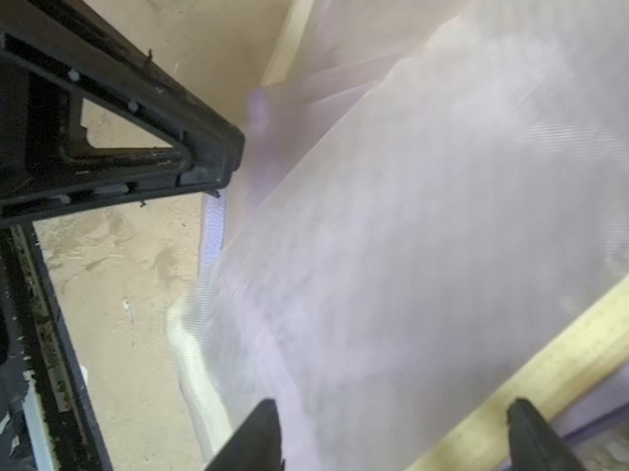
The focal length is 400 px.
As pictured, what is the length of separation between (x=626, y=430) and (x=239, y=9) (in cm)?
30.0

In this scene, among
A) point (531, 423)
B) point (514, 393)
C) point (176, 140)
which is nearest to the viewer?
point (531, 423)

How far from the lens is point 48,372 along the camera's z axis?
0.275m

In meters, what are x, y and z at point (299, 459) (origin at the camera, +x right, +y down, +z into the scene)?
(-0.003, 0.076, 0.160)

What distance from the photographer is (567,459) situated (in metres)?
0.070

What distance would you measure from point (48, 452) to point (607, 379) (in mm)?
270

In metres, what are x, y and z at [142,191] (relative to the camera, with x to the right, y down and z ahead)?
(-0.057, -0.015, 0.153)

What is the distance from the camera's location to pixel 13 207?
13.7cm

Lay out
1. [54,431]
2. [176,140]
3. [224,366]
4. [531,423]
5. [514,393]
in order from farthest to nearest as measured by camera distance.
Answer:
1. [54,431]
2. [224,366]
3. [176,140]
4. [514,393]
5. [531,423]

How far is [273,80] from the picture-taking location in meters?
0.223

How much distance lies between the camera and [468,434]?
11.3 centimetres

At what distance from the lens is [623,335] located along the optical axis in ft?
0.328

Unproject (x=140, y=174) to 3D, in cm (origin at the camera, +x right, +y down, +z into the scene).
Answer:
(-5.7, -2.0, 15.0)

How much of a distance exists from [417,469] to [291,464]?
0.187 ft

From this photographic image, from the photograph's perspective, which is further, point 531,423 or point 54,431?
point 54,431

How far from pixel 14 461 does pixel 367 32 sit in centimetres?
28.6

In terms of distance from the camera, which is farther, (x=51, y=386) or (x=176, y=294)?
(x=51, y=386)

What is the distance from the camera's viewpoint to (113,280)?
0.871 feet

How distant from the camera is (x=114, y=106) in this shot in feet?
0.444

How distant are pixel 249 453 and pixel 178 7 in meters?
0.320

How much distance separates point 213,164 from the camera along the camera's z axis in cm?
15.0

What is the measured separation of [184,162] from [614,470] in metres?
0.170
